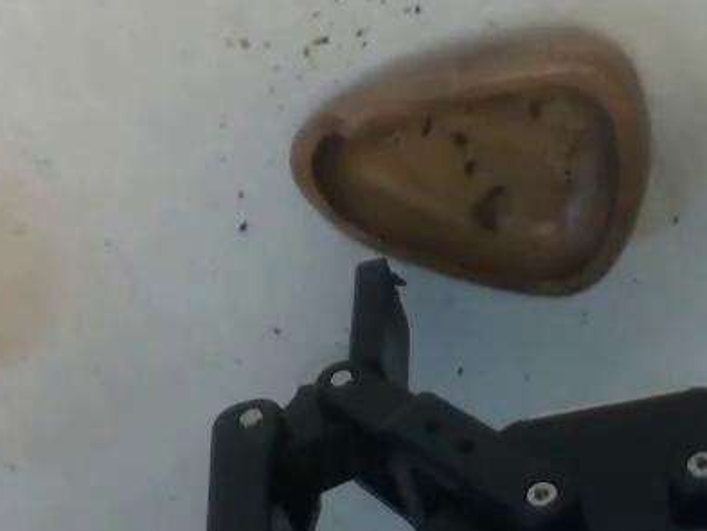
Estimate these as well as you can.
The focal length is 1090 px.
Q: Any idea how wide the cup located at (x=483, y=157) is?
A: Approximately 68 millimeters
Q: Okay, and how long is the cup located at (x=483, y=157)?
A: Approximately 96 millimeters
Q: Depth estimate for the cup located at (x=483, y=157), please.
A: Approximately 301 millimeters
